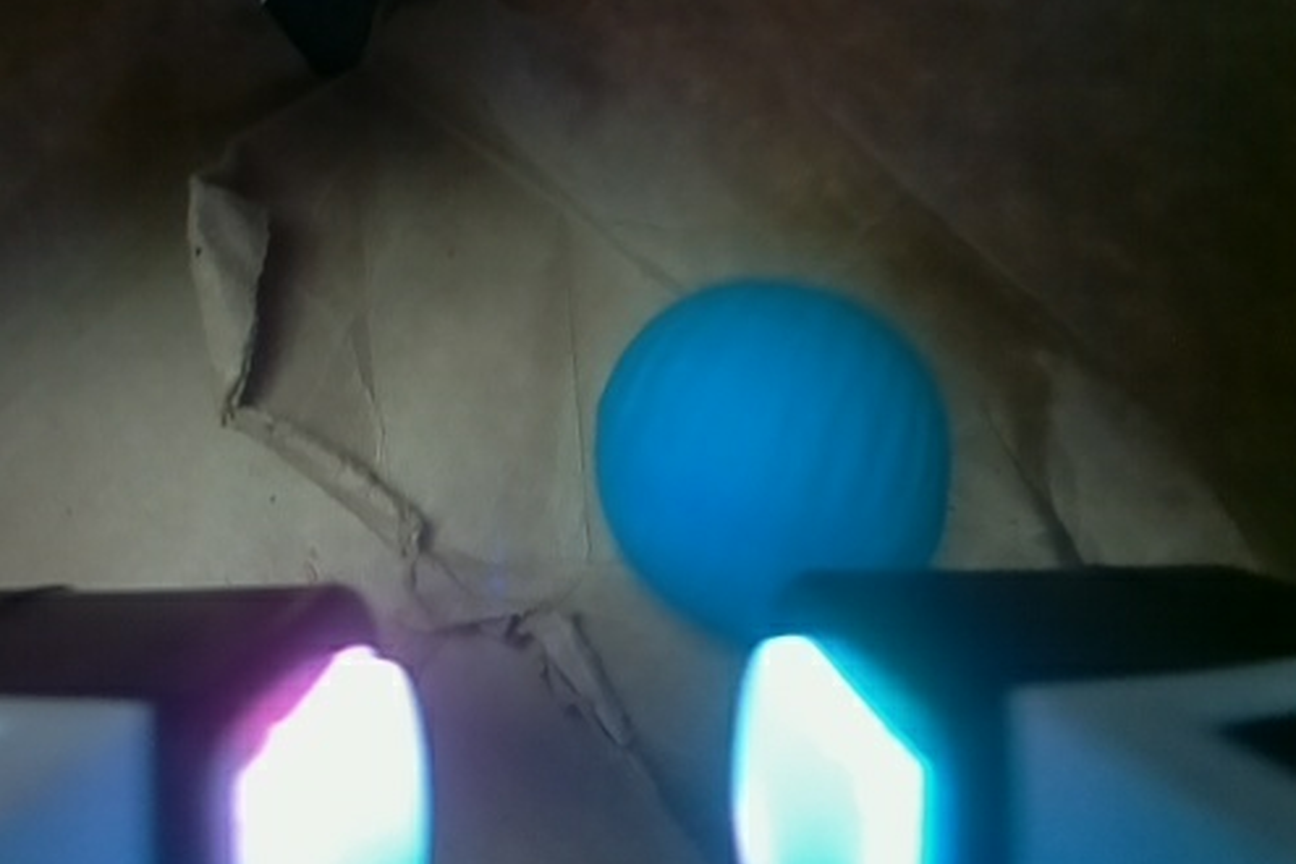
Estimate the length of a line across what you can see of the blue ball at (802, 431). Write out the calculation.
True size ≈ 3.9 cm
Endpoints: (609, 518), (930, 375)
Apparent size = sqrt((930 - 609)^2 + (518 - 375)^2) = 351 px
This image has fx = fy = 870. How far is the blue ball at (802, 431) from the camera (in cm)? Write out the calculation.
Distance from the camera = focal length * true size / apparent size = 870 * 3.9 / 351 = 9.7 cm
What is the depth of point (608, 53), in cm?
11.8
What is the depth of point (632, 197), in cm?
12.3
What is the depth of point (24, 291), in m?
0.120
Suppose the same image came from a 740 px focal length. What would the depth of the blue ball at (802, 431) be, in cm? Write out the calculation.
Distance from the camera = focal length * true size / apparent size = 740 * 3.9 / 351 = 8.2 cm
